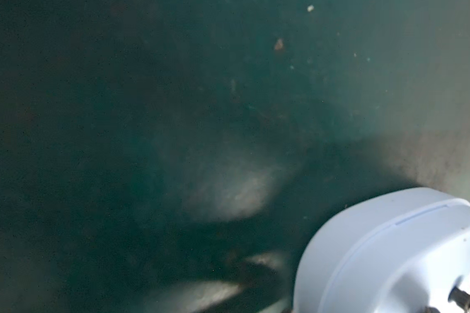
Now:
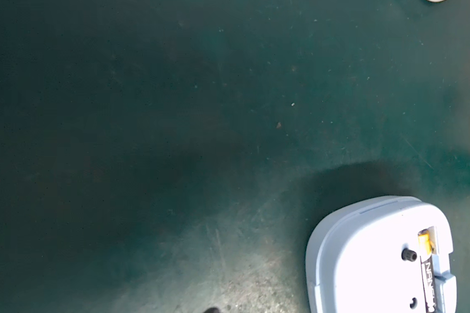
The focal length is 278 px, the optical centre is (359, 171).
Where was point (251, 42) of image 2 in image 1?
out of view
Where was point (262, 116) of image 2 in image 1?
[247, 18]
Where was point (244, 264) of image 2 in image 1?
[190, 292]
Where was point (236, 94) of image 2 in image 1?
out of view
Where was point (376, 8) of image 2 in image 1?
out of view
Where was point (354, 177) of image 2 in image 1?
[384, 157]
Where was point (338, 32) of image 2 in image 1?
out of view
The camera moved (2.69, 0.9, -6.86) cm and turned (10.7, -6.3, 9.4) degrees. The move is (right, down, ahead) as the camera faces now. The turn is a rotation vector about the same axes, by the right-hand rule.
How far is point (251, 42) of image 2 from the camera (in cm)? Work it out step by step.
In image 1: out of view, so can't triangulate
Estimated depth: about 14.6 cm
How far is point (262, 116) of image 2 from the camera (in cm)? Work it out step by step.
In image 1: (247, 18)
Lens distortion: small, but non-square pixels can throw off triangulation
Estimated depth: about 14.9 cm
